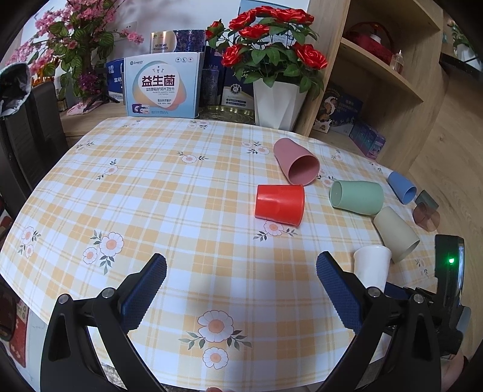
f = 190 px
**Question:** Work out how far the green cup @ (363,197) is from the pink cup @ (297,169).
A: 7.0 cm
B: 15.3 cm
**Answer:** B

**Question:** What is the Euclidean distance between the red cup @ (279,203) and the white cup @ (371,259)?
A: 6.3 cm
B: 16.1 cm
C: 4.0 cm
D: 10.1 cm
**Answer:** B

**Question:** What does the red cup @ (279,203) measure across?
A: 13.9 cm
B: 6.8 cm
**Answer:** B

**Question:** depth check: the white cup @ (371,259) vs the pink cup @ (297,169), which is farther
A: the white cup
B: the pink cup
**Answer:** B

